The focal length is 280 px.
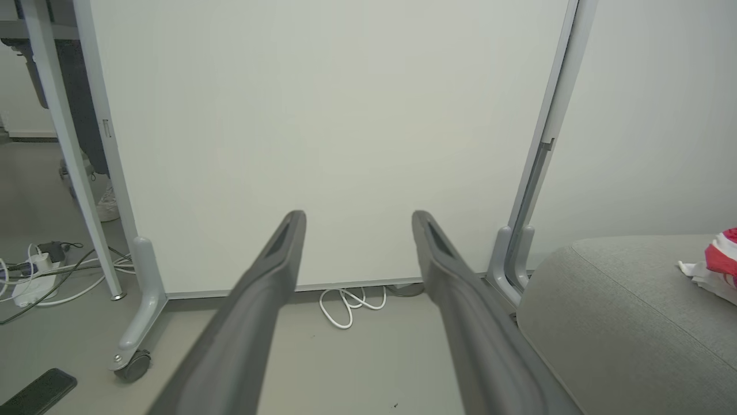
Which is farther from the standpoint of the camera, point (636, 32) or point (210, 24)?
point (636, 32)

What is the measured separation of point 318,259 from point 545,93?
71.5cm

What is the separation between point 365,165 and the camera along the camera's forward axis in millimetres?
677

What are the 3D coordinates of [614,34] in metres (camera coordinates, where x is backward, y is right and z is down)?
(-0.651, 0.592, -0.399)

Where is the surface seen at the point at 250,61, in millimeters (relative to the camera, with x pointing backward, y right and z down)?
(-550, -235, -272)

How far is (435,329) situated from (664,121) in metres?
0.891

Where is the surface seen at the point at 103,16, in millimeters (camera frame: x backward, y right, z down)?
(-477, -480, -331)

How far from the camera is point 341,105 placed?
61.3 cm

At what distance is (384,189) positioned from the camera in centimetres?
71.0

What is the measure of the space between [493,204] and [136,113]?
2.854 feet

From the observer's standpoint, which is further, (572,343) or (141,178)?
(141,178)

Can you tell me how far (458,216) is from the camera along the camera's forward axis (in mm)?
783

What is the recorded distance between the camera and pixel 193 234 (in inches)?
26.21

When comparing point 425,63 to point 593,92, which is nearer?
point 425,63

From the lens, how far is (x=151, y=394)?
1.775 feet

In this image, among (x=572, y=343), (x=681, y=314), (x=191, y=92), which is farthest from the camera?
(x=191, y=92)

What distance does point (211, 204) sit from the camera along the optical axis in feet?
2.117

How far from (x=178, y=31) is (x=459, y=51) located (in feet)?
1.851

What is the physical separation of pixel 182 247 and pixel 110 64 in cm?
41.0

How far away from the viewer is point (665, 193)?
888 mm

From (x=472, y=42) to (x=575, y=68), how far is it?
28.7 cm

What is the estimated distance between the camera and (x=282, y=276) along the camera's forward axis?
0.080 metres

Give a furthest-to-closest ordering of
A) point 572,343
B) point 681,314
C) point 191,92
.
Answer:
point 191,92
point 572,343
point 681,314
